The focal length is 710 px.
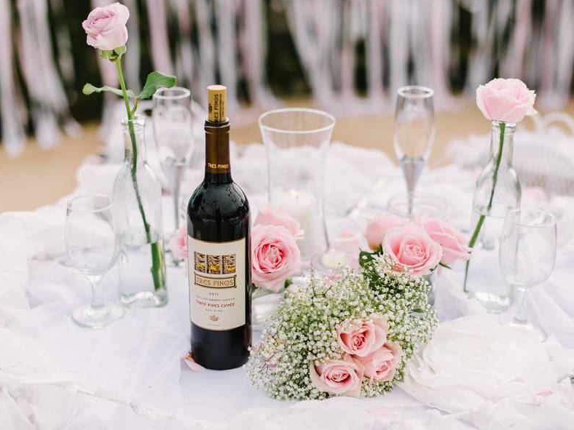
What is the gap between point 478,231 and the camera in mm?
1224

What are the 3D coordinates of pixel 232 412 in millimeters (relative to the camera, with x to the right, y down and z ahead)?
(-77, 282, 1016)

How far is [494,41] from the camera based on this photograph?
463 cm

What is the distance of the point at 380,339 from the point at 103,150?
1.46m

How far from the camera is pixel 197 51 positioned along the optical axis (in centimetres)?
435

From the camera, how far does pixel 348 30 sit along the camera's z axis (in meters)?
4.41

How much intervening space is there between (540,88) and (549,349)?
3.97 metres

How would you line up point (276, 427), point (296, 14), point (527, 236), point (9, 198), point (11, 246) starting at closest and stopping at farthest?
point (276, 427) < point (527, 236) < point (11, 246) < point (9, 198) < point (296, 14)

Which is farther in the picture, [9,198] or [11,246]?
[9,198]

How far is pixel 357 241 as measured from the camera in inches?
54.2

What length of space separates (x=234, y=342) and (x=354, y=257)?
294 mm

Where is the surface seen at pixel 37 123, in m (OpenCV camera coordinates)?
(-1.41, -0.52, 4.04)

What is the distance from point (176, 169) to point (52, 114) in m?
2.88

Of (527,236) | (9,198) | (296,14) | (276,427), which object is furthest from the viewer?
(296,14)

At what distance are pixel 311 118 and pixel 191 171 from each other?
1.86 ft

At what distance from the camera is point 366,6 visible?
14.3 ft

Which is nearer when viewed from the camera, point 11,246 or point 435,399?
point 435,399

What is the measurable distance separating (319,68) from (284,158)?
3.45 m

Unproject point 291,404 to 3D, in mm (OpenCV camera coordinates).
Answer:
(7, 270, 1005)

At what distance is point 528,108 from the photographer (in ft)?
3.52

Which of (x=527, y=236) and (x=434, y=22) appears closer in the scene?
(x=527, y=236)

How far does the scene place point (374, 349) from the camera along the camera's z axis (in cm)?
97

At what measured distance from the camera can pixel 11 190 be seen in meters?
3.62
